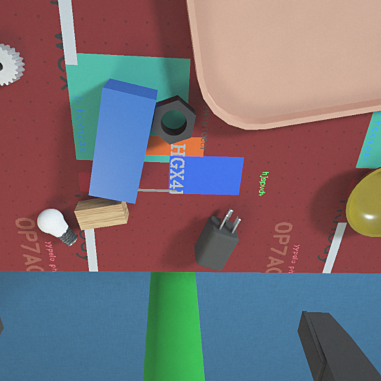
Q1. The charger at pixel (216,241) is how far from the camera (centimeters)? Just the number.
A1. 31.2

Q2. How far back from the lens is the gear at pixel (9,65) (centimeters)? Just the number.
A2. 24.7

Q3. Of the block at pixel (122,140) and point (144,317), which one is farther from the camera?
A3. point (144,317)

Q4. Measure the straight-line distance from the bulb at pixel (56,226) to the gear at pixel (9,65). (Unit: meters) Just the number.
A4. 0.137

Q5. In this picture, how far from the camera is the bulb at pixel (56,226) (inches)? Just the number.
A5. 12.2

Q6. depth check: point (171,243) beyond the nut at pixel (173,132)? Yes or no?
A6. Yes

